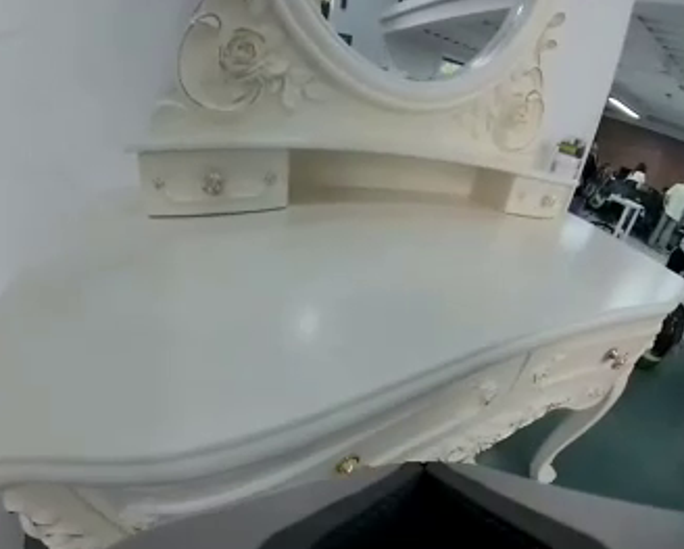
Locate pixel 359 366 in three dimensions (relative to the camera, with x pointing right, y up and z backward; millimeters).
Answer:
(10, -57, -191)

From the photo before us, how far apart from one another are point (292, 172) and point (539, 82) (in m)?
0.515

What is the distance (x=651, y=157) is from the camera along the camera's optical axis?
3.196m

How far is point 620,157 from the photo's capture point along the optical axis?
3.544m

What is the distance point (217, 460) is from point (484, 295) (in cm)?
25.4

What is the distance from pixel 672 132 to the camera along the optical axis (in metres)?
2.882

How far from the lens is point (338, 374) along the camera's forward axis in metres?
0.184

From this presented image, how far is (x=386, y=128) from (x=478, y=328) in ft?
1.276

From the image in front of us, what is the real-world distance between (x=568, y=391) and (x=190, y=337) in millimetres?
469

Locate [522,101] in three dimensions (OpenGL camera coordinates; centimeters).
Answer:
(33.7, 35.9, -52.5)

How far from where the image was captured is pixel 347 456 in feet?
0.710

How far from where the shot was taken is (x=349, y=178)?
517 mm

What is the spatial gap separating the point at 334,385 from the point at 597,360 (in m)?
0.396

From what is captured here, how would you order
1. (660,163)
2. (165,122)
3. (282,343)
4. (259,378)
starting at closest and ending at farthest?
(259,378), (282,343), (165,122), (660,163)

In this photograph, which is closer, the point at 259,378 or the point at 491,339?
the point at 259,378

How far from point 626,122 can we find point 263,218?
18.899 ft

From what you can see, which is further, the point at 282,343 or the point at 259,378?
the point at 282,343

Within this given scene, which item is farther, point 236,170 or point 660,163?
point 660,163

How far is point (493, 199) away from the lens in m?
0.545

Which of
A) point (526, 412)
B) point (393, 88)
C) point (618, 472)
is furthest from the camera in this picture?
point (618, 472)

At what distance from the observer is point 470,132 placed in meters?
0.541

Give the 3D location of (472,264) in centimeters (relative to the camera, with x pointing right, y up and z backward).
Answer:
(14.5, 1.4, -33.3)

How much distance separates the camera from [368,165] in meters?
0.517
